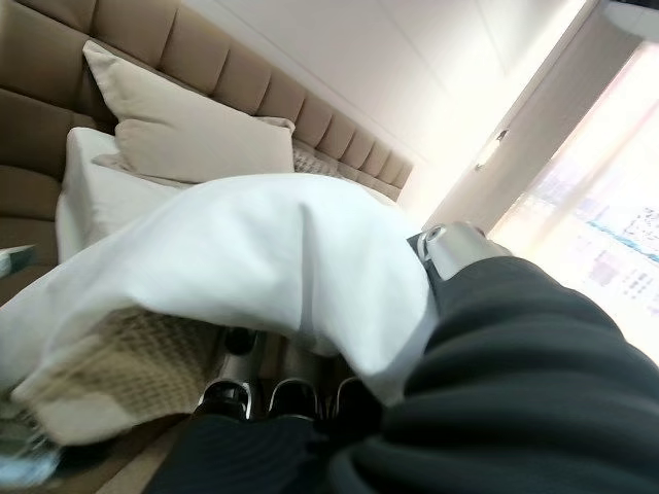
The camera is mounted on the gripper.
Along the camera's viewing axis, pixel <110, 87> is 3 ft out.
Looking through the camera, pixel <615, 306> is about 8 ft away.
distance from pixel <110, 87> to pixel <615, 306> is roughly 11 ft
